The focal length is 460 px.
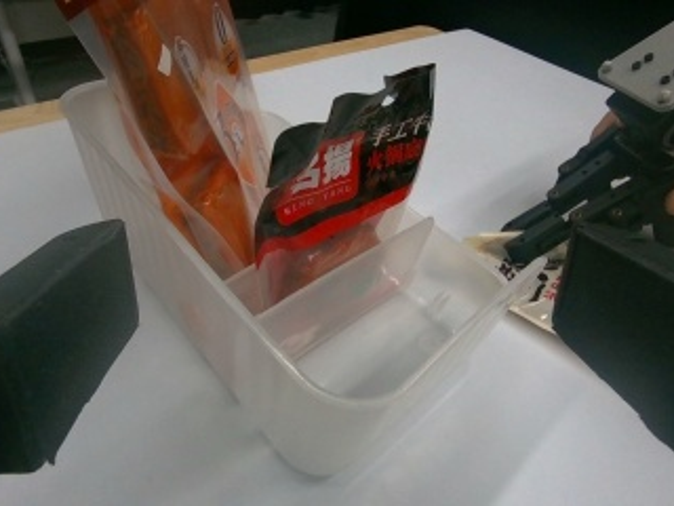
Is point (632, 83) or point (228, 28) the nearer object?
point (228, 28)

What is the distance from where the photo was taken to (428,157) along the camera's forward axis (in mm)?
418

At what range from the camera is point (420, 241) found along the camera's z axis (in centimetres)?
25.8

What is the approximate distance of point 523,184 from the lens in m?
0.41

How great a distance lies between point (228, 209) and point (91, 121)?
0.384 feet

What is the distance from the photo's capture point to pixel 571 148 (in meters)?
0.47

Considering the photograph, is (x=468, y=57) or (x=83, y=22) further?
(x=468, y=57)

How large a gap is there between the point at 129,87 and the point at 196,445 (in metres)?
0.15

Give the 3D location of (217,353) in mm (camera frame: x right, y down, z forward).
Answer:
(-53, 45, 202)

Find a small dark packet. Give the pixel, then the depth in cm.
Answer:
(344, 180), 18.6 cm

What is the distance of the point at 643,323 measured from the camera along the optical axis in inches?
2.57

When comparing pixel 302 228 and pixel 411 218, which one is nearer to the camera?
pixel 302 228

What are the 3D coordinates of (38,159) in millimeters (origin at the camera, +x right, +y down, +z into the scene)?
(-232, -73, 341)

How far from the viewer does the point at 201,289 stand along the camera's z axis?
0.571ft

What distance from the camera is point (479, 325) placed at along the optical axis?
173mm

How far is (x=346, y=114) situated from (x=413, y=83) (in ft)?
0.13

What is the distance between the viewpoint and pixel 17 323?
5.4cm

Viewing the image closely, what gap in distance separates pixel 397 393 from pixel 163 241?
116 mm
